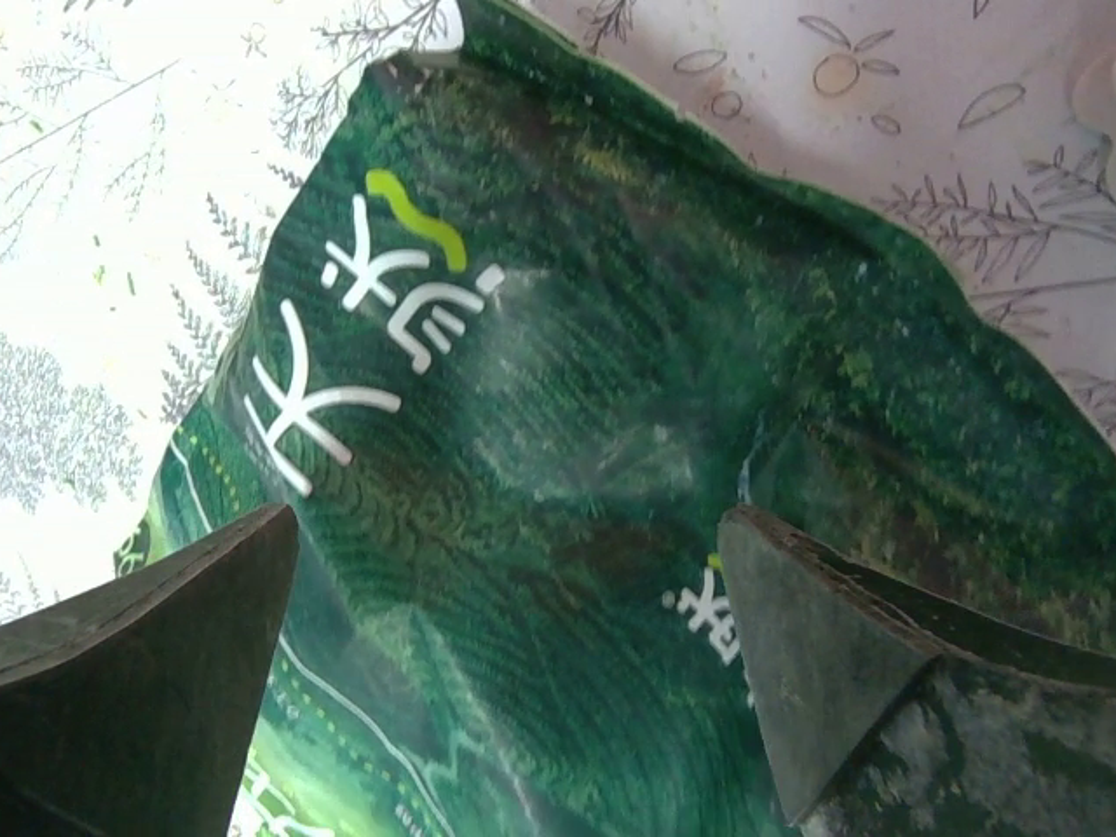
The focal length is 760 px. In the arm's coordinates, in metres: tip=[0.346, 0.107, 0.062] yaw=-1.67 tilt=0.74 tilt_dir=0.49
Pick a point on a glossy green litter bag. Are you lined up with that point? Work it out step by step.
Glossy green litter bag: pixel (588, 335)
Going straight down, the gripper lands at: (530, 502)
Offset right in the image ≈ 0.013 m
Offset up in the image ≈ 0.035 m
Image right, in the arm's axes = (cos(yaw), sin(yaw)) = (cos(-1.67), sin(-1.67)) = (-0.099, -0.995)
Image up, in the arm's axes = (-sin(yaw), cos(yaw)) = (0.995, -0.099)
Move = offset right × image right + offset up × image up = 0.013 × (-0.099, -0.995) + 0.035 × (0.995, -0.099) = (0.034, -0.016) m
Goal = tip + move = (0.346, 0.107) + (0.034, -0.016) = (0.380, 0.091) m
Length of the move = √(0.034² + (-0.016)²) = 0.038 m
Lined up (within 0.02 m)? 0.038 ≥ 0.02, so no
